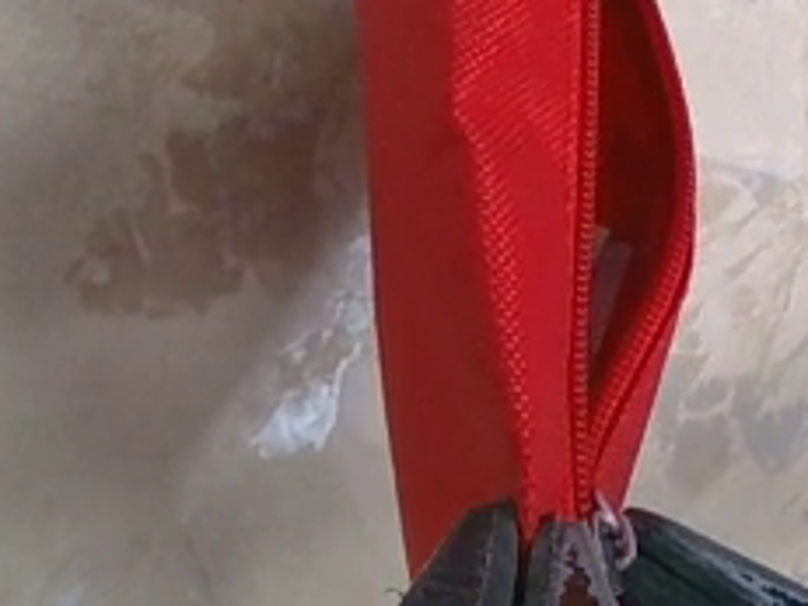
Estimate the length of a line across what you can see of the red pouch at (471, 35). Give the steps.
Physical size ~ 4.4 cm
Edges: (361, 43), (658, 22)
Apparent size = sqrt((658 - 361)**2 + (43 - 22)**2) = 298 px
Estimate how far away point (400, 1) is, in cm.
18.1
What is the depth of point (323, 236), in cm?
31.5
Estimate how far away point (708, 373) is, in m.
0.41
